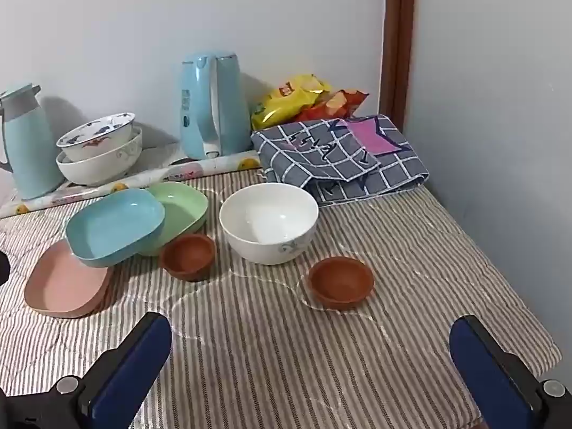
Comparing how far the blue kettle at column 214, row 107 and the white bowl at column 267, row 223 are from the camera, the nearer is the white bowl.
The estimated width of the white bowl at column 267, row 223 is 11.8 centimetres.
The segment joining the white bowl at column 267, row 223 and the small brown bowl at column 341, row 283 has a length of 13.6 centimetres.
